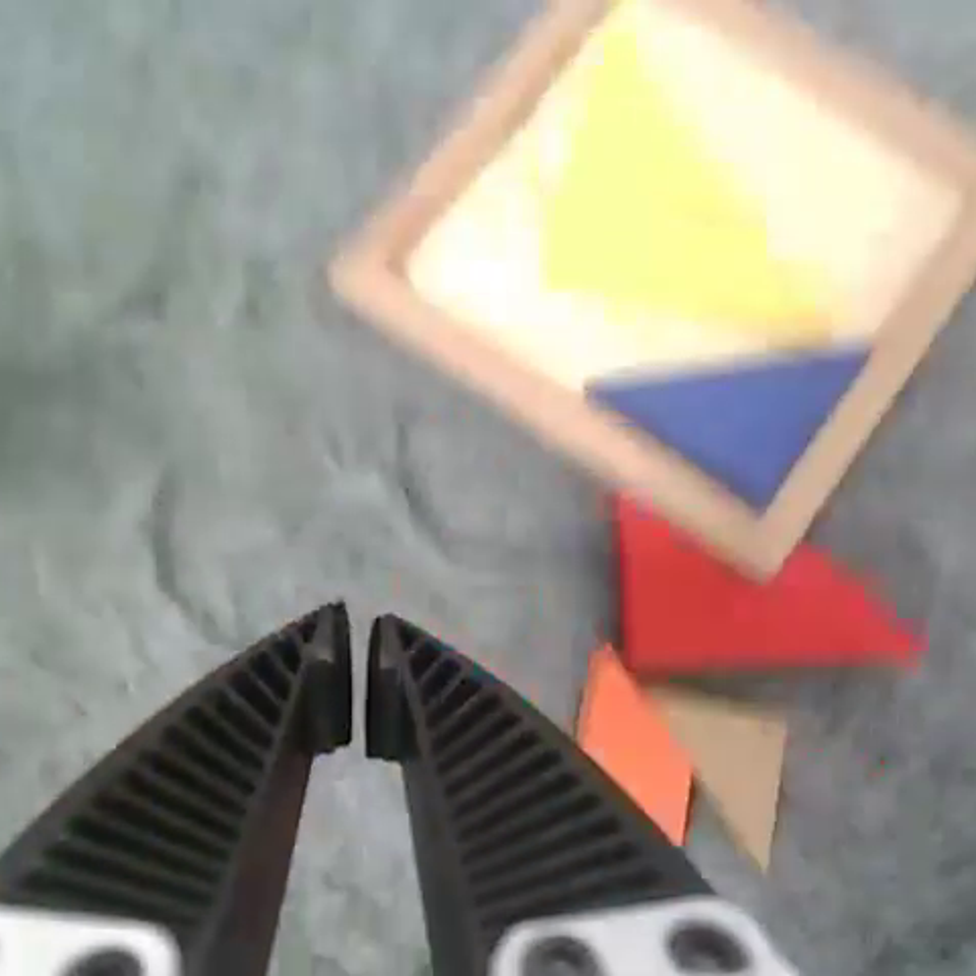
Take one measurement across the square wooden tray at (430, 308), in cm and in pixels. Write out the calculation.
Physical size: about 12.8 cm
Opposite edges: (478, 95), (904, 383)
Apparent size = sqrt((904 - 478)^2 + (383 - 95)^2) = 514 px
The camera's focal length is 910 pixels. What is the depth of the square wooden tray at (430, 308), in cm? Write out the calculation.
Depth = focal length * physical size / apparent size = 910 * 12.8 / 514 = 22.7 cm
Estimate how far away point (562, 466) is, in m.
0.222
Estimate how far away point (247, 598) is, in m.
0.217
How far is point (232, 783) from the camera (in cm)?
9.5
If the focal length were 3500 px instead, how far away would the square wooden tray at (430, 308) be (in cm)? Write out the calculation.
Depth = focal length * physical size / apparent size = 3500 * 12.8 / 514 = 87.2 cm
